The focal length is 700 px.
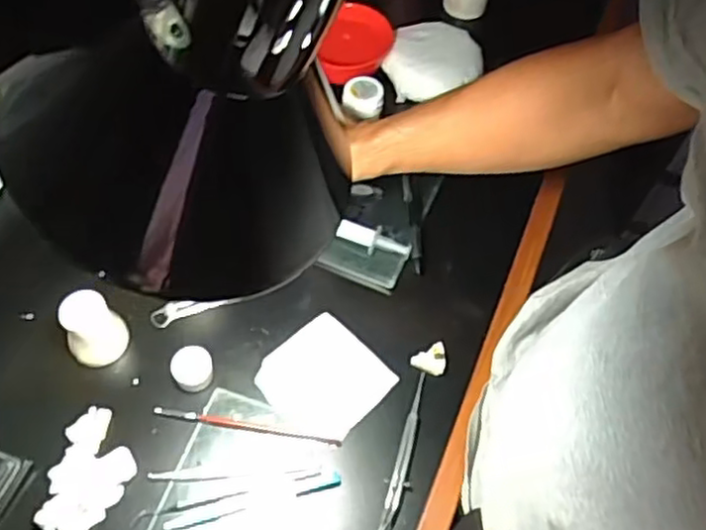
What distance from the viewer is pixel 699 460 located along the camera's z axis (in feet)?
0.982

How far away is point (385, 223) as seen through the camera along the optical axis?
699mm

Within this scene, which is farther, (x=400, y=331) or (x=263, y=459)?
(x=400, y=331)

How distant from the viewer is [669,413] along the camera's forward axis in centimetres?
32.5

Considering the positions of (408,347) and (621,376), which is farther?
(408,347)

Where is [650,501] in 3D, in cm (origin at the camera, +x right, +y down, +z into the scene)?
(13.6, 10.9, 32.2)

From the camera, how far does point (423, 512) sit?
0.571 meters

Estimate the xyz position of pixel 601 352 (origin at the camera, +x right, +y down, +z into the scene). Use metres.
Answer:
(0.140, 0.049, 0.392)

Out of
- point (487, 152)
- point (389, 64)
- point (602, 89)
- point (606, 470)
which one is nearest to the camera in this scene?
point (606, 470)

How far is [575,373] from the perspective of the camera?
0.410 m

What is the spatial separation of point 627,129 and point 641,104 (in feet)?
0.069

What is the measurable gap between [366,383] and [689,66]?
14.45 inches

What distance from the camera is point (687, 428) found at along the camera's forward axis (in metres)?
0.312

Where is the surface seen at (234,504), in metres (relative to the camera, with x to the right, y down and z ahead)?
(-0.097, 0.194, 0.571)

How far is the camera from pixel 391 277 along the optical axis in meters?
0.685

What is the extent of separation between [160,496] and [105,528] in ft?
0.155

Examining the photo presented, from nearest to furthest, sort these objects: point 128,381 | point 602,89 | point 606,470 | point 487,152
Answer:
point 606,470 < point 602,89 < point 487,152 < point 128,381

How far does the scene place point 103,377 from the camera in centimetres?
63.1

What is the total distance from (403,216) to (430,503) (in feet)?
0.920

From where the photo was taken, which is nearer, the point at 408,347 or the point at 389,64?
the point at 408,347

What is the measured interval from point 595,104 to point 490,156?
9.2 cm

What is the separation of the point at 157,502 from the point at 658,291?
0.417m

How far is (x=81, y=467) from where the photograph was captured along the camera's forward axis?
1.888 ft
